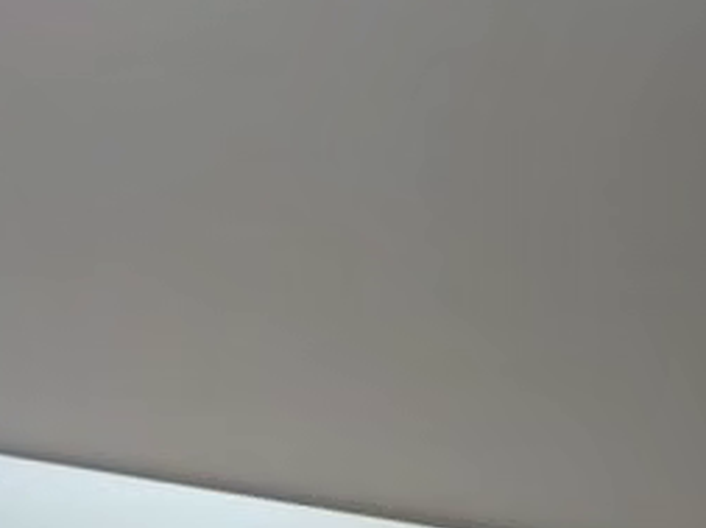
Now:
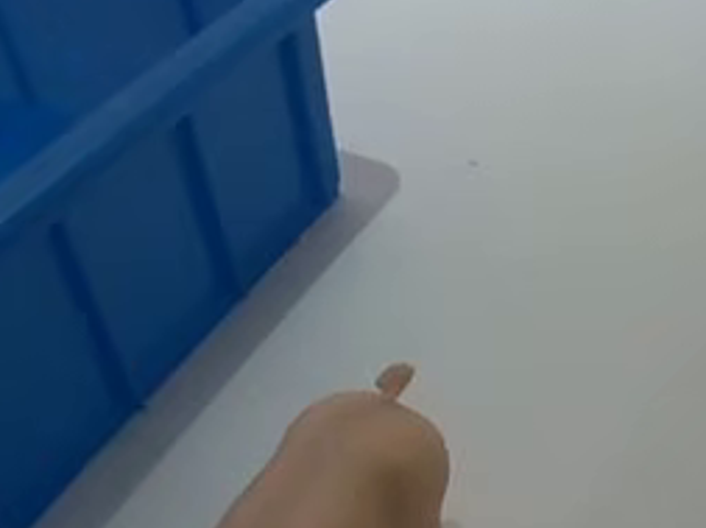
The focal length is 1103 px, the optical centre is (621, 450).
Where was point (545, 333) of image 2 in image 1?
out of view
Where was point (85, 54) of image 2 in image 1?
out of view
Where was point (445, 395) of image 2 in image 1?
out of view
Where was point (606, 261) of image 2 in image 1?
out of view
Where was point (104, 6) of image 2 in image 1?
out of view
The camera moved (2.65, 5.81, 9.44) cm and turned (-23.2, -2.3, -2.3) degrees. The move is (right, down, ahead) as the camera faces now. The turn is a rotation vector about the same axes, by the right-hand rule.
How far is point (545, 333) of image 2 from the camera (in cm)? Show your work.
Same point in image 1: out of view, so can't triangulate
Depth ≈ 30.2 cm
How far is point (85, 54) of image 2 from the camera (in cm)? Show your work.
Same point in image 1: out of view, so can't triangulate
Depth ≈ 34.0 cm
